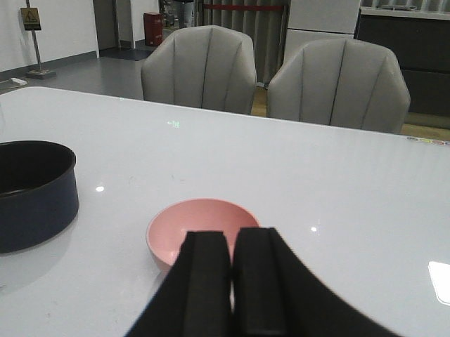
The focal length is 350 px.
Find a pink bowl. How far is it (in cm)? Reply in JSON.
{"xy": [194, 214], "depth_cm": 44.6}
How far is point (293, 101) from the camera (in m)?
1.27
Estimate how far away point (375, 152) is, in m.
0.76
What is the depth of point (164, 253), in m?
0.42
